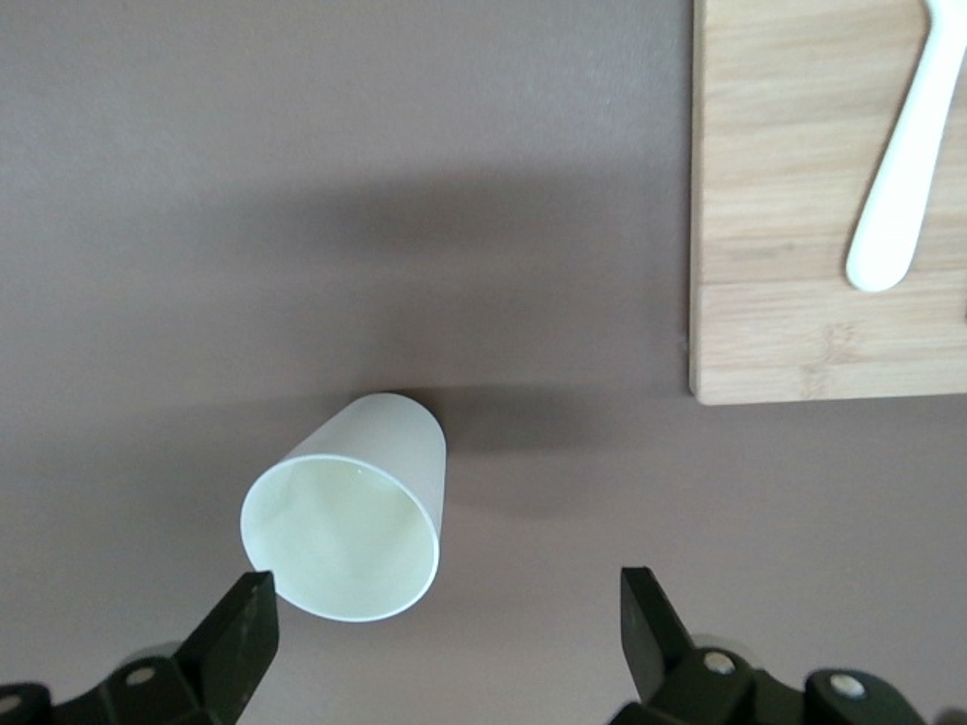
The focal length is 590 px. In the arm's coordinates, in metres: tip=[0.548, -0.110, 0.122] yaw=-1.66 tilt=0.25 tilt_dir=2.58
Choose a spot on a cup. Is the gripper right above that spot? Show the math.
Cup: at (343, 517)
Spot straight below the gripper: (491, 403)
Gap right in the image ≈ -0.064 m
Gap up in the image ≈ -0.044 m
Image right, in the arm's axes = (cos(yaw), sin(yaw)) = (cos(-1.66), sin(-1.66)) = (-0.089, -0.996)
Image up, in the arm's axes = (-sin(yaw), cos(yaw)) = (0.996, -0.089)
Move = gap right × image right + gap up × image up = -0.064 × (-0.089, -0.996) + (-0.044) × (0.996, -0.089) = (-0.038, 0.068) m
Goal = tip + move = (0.548, -0.110) + (-0.038, 0.068) = (0.510, -0.042) m
Length of the move = √((-0.038)² + 0.068²) = 0.078 m
Lined up (within 0.02 m)? 0.078 ≥ 0.02, so no
